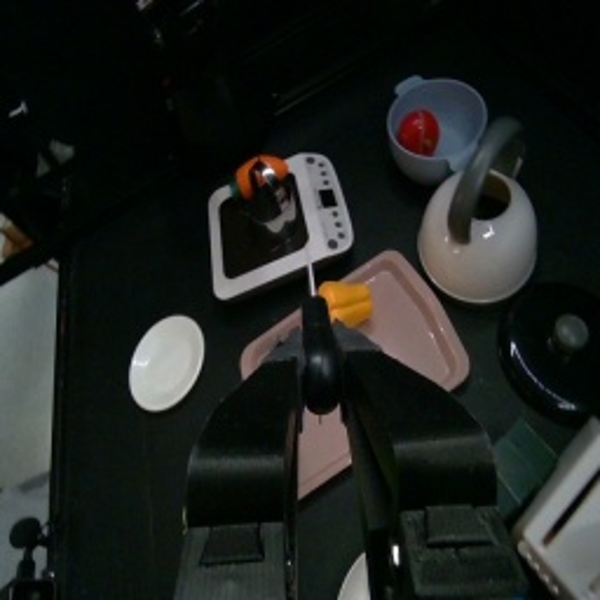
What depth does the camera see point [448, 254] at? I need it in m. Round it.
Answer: 0.38m
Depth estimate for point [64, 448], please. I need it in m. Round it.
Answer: 0.44m
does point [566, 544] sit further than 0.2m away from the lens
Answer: Yes
